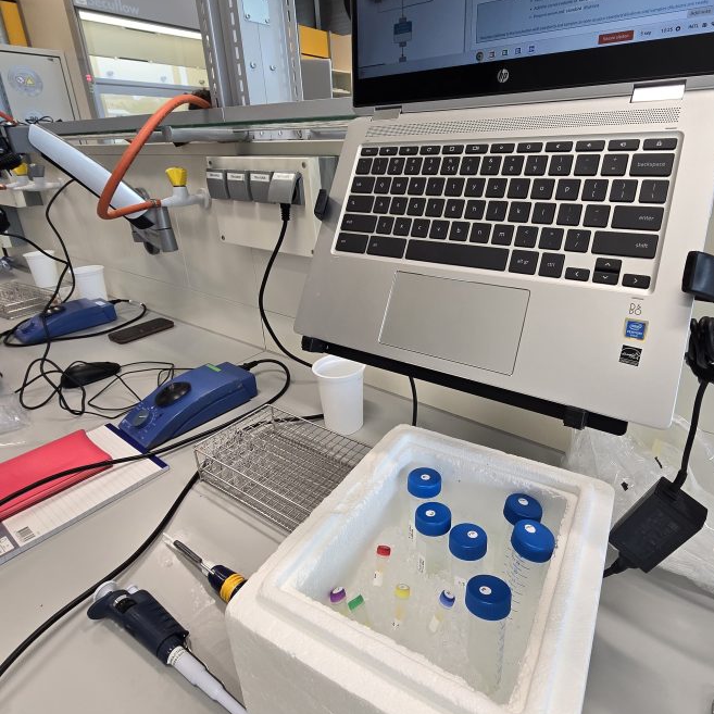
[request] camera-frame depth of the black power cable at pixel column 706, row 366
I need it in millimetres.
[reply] 409 mm
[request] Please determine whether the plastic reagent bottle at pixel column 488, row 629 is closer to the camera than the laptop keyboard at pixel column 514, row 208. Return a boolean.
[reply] true
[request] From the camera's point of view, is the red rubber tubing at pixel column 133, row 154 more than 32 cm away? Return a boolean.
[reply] true
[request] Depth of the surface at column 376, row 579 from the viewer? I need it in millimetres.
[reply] 436 mm
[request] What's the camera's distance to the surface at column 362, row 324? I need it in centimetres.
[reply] 51.5 cm
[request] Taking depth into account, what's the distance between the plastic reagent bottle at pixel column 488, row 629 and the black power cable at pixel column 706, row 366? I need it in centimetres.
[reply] 24.3 cm
